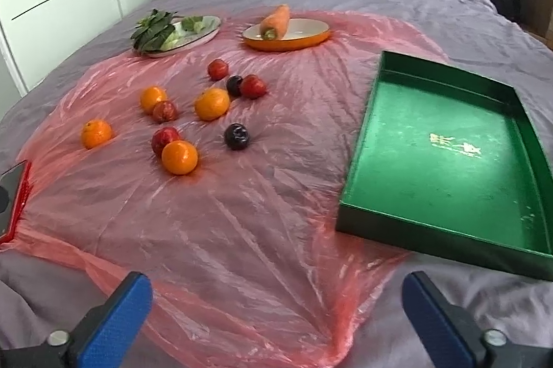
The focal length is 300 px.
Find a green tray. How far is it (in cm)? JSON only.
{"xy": [450, 174], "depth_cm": 26.8}
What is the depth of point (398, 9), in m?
0.685
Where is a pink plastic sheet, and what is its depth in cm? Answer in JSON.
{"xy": [256, 283], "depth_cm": 21.0}
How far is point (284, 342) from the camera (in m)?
0.178
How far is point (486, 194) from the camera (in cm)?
24.7
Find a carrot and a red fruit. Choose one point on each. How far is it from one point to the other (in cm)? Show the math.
Carrot: at (276, 24), depth: about 49.7 cm
Red fruit: at (164, 135), depth: about 31.7 cm
Difference in the image plane: about 27.0 cm
Depth difference = 49.7 - 31.7 = 18.0 cm
Straight-line distance = sqrt(difference in the image plane^2 + depth difference^2) = sqrt(27.0^2 + 18.0^2) = 32.4 cm
